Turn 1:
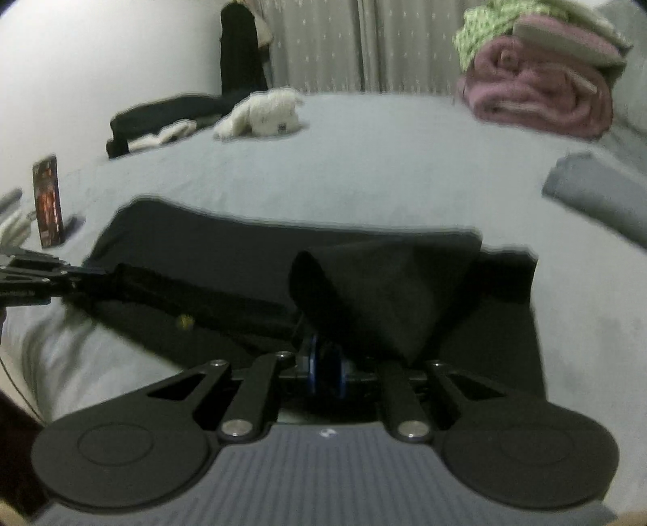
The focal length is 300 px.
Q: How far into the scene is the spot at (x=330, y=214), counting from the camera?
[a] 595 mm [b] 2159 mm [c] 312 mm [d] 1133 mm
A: c
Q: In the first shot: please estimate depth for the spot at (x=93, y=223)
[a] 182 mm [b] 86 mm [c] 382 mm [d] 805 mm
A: c
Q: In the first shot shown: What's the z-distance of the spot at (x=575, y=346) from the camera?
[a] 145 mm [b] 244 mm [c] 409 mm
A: a
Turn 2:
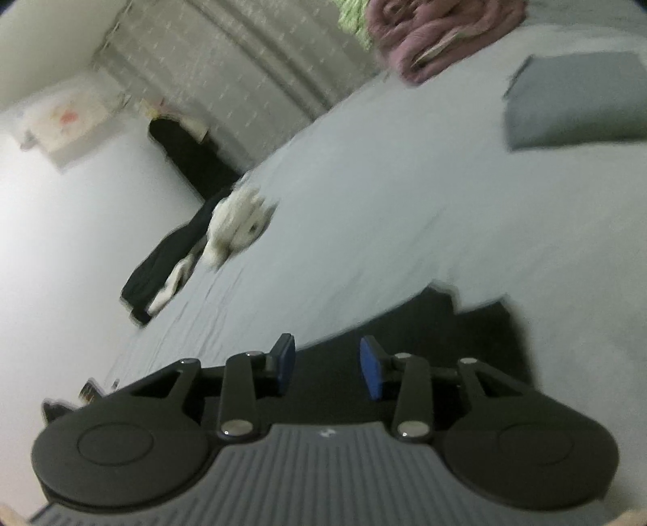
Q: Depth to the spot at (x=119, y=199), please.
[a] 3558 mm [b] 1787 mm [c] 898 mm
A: b
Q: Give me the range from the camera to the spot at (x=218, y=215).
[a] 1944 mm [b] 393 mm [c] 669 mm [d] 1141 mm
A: c
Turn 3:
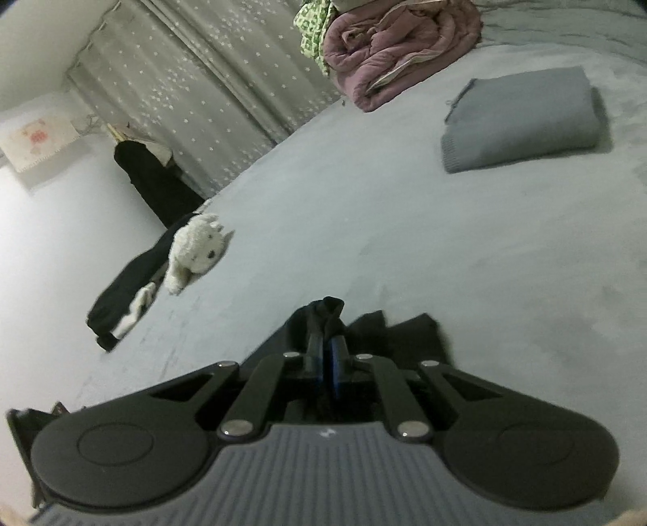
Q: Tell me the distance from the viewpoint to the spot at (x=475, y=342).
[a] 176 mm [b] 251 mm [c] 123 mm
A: a
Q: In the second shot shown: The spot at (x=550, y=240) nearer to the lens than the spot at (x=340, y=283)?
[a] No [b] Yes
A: b
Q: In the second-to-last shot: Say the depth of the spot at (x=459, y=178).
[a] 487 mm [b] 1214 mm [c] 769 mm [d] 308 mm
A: d
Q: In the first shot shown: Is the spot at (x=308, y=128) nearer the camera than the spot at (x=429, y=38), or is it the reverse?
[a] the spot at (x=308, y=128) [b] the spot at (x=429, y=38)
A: a
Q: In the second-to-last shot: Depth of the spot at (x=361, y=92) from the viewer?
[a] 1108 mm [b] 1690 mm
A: a
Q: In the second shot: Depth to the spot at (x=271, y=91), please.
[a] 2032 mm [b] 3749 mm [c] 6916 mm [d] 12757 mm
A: a
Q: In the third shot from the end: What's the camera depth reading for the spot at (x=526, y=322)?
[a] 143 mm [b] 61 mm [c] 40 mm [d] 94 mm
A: a
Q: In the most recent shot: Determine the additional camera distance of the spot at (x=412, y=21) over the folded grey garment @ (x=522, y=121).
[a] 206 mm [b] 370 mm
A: b
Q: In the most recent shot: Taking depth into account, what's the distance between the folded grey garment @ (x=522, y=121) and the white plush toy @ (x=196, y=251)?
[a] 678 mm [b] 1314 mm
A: a
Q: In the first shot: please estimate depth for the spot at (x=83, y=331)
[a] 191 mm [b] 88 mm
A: a
